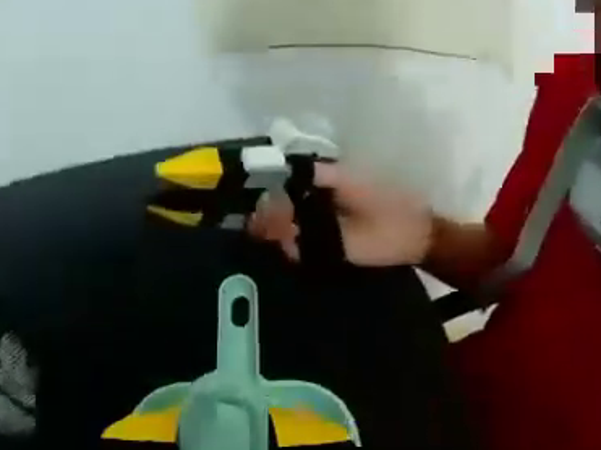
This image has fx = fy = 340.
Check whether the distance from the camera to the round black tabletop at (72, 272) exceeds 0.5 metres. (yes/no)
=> no
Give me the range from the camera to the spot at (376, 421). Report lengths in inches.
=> That's 7.8 inches.
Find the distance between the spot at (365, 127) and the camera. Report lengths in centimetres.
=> It's about 59.4 centimetres away.
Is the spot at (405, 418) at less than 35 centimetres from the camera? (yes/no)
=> yes
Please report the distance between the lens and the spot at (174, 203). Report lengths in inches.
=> About 11.1 inches.
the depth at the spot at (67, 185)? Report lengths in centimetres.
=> 44.3 centimetres, roughly.
